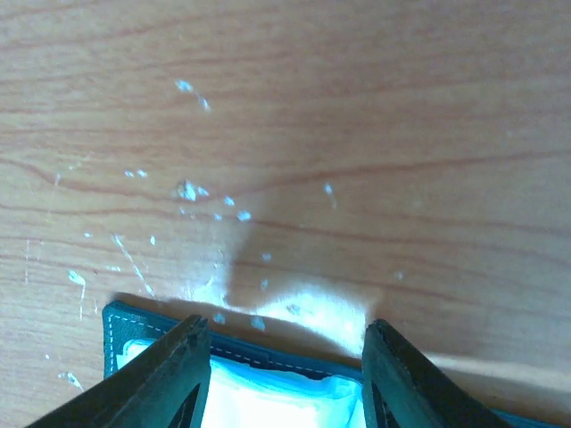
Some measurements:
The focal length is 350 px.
What distance is there between the surface at (77, 325) and the surface at (123, 92)? Roughly is fine. Say it as you would aloud.
Answer:
Nine centimetres
If I'm looking through this camera, how far away is the surface at (440, 180)? Roughly is fine. Say it as you would aloud.
Answer:
Eight centimetres
What's the depth of the surface at (123, 92) in this frame? Roughly is fine. Say it as you would aloud.
Answer:
Nine centimetres
From the camera, how far is the surface at (490, 141)? Roughly is fine. Say it as you would aloud.
Answer:
Eight centimetres
How far does the camera sit from the surface at (363, 14)? Roughly is fine. Say it as you would aloud.
Answer:
Seven centimetres
Under 6 centimetres from the camera, the surface at (77, 325)?
Answer:
Nope
From where this photo was taken, how far away is the surface at (20, 177)? Roughly is fine. Say it as you would aloud.
Answer:
Eleven centimetres
